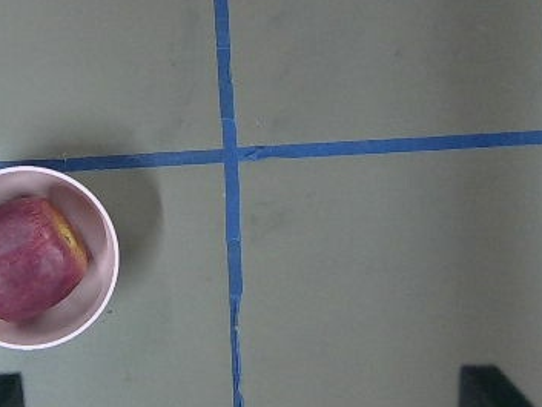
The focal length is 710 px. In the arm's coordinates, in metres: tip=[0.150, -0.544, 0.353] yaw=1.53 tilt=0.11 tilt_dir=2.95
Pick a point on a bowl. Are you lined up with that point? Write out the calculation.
Bowl: at (74, 315)
Spot straight below the gripper: (198, 211)
Error right in the image ≈ -0.085 m
Error up in the image ≈ -0.066 m
Image right, in the arm's axes = (cos(yaw), sin(yaw)) = (cos(1.53), sin(1.53)) = (0.041, 0.999)
Image up, in the arm's axes = (-sin(yaw), cos(yaw)) = (-0.999, 0.041)
Move = error right × image right + error up × image up = -0.085 × (0.041, 0.999) + (-0.066) × (-0.999, 0.041) = (0.062, -0.088) m
Target = tip + move = (0.150, -0.544) + (0.062, -0.088) = (0.212, -0.632) m
Length of the move = √(0.062² + (-0.088)²) = 0.108 m
Lined up (within 0.02 m)? 0.108 ≥ 0.02, so no
